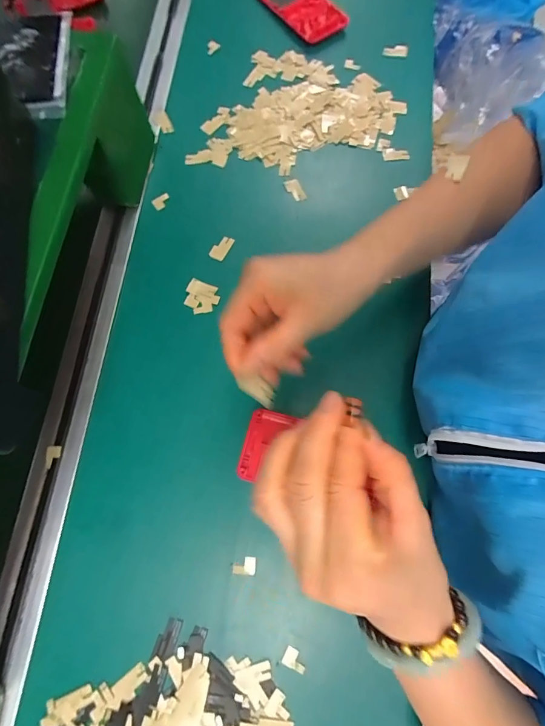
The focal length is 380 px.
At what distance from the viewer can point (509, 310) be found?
228mm

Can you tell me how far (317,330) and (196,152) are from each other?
0.30 metres

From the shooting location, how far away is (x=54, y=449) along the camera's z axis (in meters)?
0.33

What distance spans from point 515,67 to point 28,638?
98.4cm

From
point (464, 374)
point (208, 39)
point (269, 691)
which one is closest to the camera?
point (464, 374)

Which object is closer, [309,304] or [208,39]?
[309,304]

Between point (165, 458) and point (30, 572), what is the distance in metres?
0.18

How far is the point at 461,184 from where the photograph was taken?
0.27m

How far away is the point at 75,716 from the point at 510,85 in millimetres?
960

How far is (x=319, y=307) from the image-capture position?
0.23 meters

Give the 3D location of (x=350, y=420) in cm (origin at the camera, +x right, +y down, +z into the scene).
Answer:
(3.7, 2.8, 18.1)

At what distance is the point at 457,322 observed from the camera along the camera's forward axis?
0.882 feet

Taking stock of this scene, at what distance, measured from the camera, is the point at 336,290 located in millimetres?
232

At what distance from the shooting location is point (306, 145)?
16.28 inches

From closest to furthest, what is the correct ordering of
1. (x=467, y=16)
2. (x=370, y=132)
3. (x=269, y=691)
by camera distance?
1. (x=269, y=691)
2. (x=370, y=132)
3. (x=467, y=16)

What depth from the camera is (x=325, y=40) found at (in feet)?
1.50

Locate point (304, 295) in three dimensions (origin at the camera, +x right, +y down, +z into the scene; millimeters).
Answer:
(19, -41, 229)

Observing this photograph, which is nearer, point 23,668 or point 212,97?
point 23,668

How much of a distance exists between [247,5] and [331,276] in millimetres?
463

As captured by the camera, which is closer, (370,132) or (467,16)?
(370,132)

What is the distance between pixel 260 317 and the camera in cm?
23.6

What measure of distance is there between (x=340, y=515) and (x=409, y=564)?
4.2 cm

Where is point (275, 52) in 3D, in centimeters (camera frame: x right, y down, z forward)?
(0.3, -37.4, 45.2)
